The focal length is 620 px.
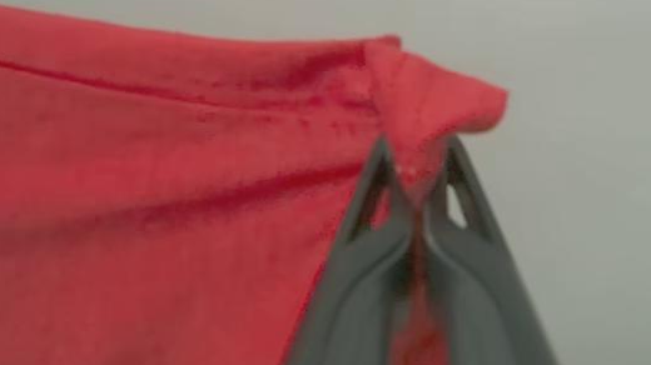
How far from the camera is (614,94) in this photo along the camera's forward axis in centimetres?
39.4

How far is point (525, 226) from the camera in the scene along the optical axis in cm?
48.1

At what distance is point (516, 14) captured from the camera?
15.01 inches

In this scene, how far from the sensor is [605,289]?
0.495 m

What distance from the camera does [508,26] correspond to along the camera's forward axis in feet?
1.274

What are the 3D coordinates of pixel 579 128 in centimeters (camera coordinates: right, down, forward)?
(17.8, -3.7, 41.6)

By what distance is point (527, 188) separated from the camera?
1.504 feet

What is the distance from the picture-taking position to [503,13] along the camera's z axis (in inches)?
15.10

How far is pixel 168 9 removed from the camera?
18.01 inches

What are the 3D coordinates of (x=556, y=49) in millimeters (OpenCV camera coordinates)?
(152, -87, 387)

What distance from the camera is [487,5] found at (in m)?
0.384
